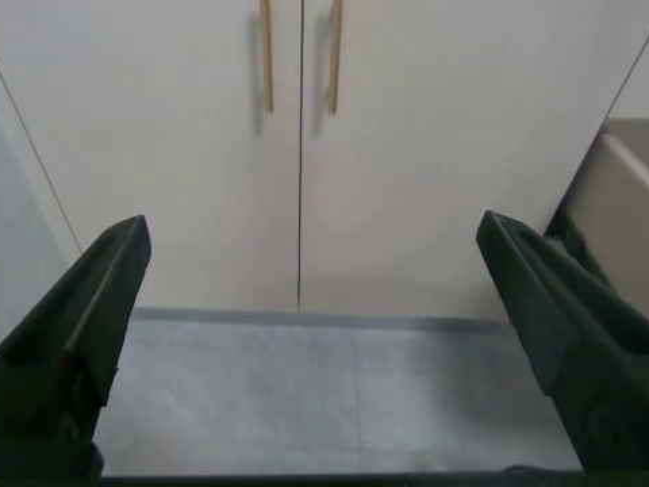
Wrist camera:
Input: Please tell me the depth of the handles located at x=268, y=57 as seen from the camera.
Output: 54.2 cm
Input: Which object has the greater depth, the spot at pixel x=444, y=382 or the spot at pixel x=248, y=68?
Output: The spot at pixel x=444, y=382
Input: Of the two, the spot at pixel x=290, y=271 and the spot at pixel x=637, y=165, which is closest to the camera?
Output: The spot at pixel x=637, y=165
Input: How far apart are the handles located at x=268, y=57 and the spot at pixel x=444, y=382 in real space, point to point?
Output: 76.7 cm
